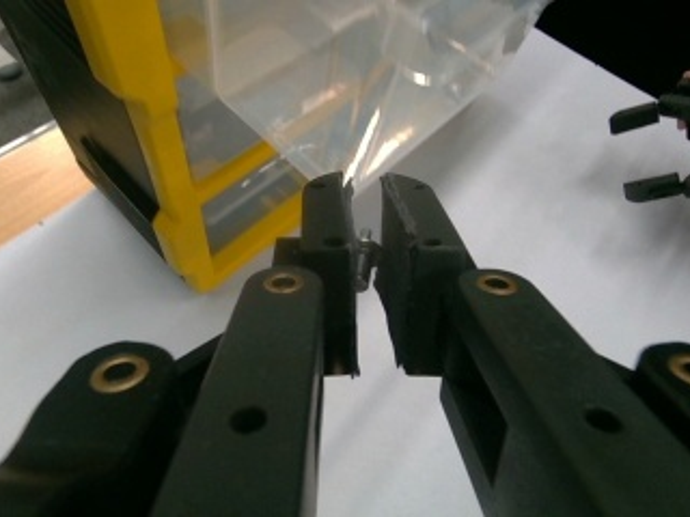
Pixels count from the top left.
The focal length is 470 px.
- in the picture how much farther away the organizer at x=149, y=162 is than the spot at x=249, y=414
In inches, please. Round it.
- about 7 inches
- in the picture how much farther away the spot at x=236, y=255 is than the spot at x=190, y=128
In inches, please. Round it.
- about 5 inches
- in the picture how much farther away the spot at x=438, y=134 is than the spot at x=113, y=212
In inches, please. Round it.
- about 4 inches
